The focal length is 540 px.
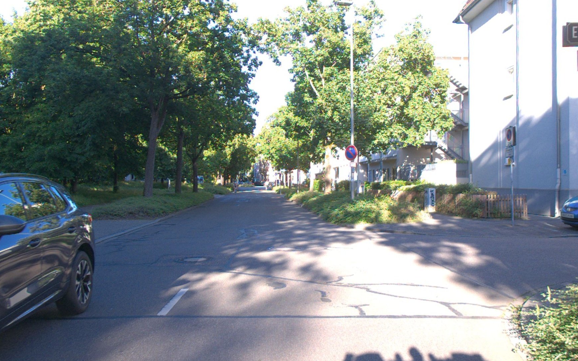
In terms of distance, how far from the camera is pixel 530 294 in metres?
7.23

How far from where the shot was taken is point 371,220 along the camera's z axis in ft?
63.0

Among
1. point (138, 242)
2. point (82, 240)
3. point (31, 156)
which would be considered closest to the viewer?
point (82, 240)

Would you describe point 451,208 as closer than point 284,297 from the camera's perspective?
No

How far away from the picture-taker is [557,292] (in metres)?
5.15

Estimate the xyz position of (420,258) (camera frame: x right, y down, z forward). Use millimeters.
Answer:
(2540, 1428, 10378)

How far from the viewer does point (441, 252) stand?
1123cm

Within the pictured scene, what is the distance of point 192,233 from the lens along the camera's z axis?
1551 cm

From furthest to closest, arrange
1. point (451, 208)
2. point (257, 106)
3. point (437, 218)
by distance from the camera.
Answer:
1. point (257, 106)
2. point (451, 208)
3. point (437, 218)

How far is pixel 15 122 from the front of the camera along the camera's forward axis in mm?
33046

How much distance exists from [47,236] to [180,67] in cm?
1812

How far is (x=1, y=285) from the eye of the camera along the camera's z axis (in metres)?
4.54

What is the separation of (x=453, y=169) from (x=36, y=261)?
113 feet

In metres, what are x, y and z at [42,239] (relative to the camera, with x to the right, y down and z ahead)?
(-2.38, 0.54, 5.25)

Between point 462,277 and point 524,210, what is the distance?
505 inches

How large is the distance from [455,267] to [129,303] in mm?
5659

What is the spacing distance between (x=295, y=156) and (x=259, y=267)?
4832 cm

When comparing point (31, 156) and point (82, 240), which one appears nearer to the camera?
point (82, 240)

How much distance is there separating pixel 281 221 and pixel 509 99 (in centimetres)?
1276

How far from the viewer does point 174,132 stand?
41301 mm

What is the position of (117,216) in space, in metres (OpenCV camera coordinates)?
(-6.84, 1.38, 21.69)

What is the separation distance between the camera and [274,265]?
956 centimetres

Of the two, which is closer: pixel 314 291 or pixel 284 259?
pixel 314 291
